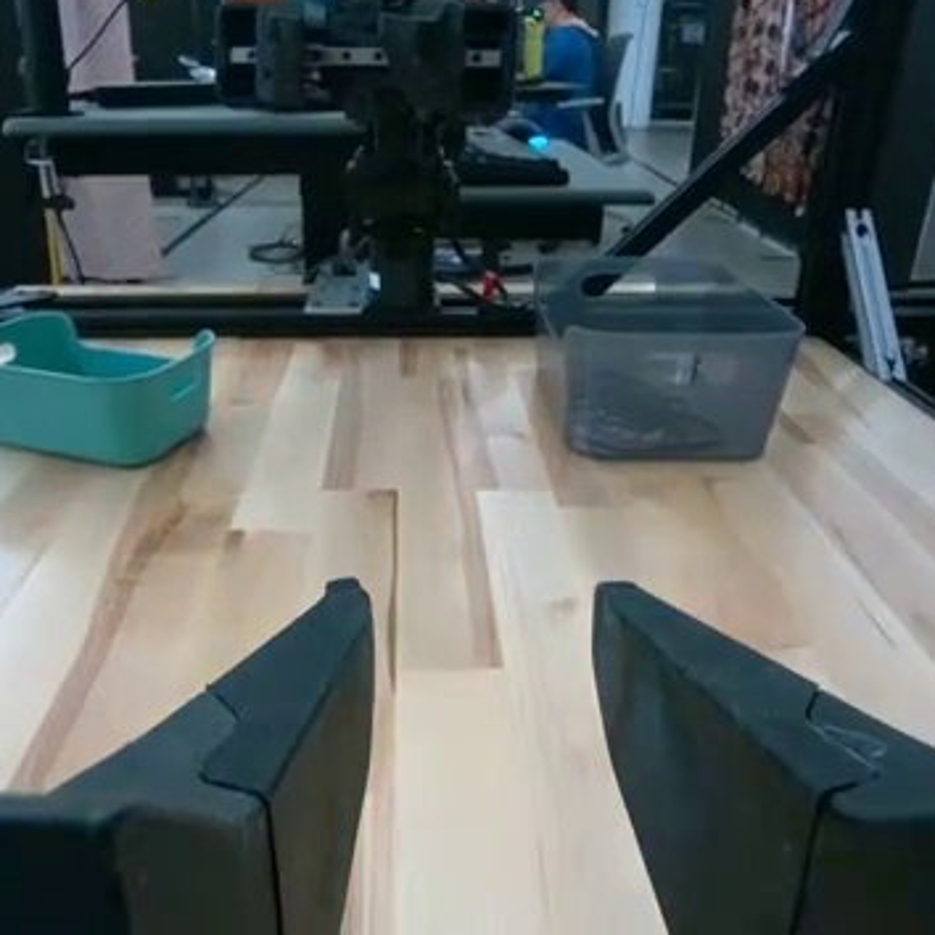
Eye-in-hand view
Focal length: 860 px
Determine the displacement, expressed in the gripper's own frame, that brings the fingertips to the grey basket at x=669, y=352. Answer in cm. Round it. 14 cm to the right / 5 cm down / 38 cm forward
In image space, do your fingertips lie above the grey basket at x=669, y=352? no
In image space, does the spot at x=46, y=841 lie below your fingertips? yes
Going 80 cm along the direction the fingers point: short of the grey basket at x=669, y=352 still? no
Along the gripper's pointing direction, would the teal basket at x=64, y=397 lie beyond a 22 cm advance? yes
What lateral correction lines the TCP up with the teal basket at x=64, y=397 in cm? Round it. 21 cm to the left
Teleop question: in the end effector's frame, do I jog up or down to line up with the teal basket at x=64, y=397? down
